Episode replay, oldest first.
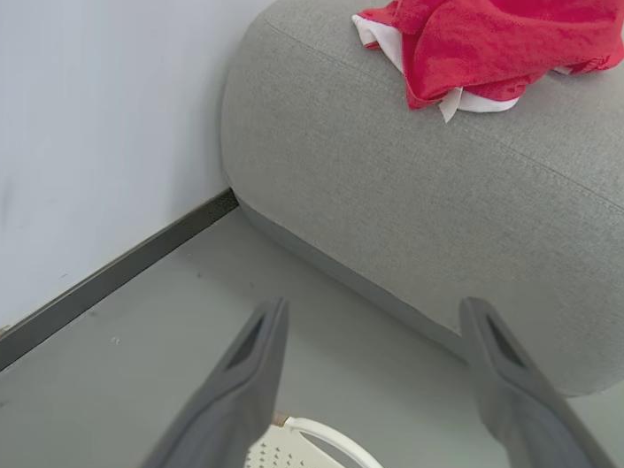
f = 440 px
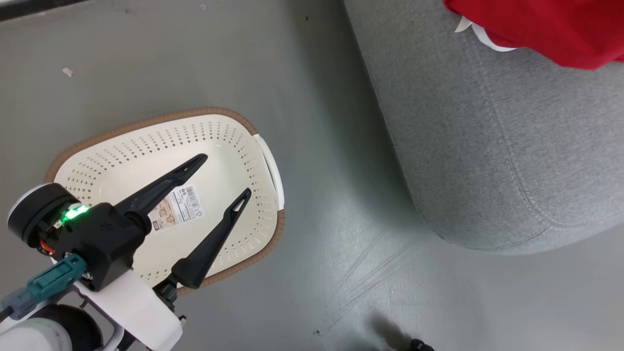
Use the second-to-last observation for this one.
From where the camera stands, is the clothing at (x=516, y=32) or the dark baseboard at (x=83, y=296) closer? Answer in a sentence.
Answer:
The clothing is nearer the lens.
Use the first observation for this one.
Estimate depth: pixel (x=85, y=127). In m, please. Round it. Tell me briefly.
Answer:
0.46m or so.
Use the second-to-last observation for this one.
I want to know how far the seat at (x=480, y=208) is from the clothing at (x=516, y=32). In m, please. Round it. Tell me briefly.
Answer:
Close to 0.15m.
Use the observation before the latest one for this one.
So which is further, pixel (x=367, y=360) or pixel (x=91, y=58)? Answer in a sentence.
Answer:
Pixel (x=367, y=360) is deeper.
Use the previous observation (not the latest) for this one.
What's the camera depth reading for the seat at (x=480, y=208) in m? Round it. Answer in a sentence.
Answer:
The camera is 0.38m from the seat at (x=480, y=208).
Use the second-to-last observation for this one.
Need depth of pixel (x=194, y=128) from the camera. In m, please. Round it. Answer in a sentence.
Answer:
It's about 0.58m away.
